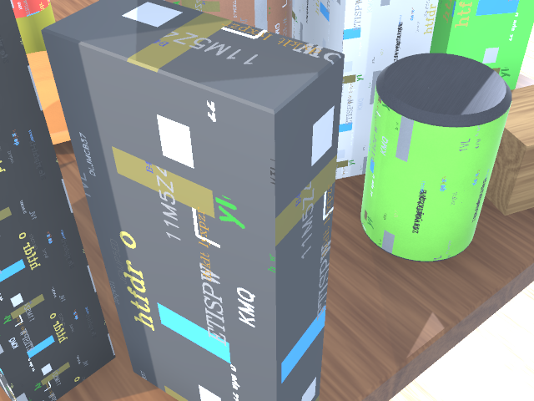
Q: Check whether the can at column 431, row 154 lies at a greater depth than pixel column 352, row 175. Write 1 for yes and 0 for no.
A: 0
Q: Does pixel column 375, row 73 sit beyond the 25 cm mark from the camera? Write 1 for yes and 0 for no.
A: 1
Q: Verify: pixel column 485, row 210 has smaller depth from the camera than pixel column 197, row 48. Write 1 for yes and 0 for no.
A: 0
Q: Say the depth of pixel column 108, row 172.
A: Approximately 23 cm.
Q: Work out how far pixel column 452, row 32 is from the camera's viewpoint.
A: Roughly 40 cm from the viewpoint.
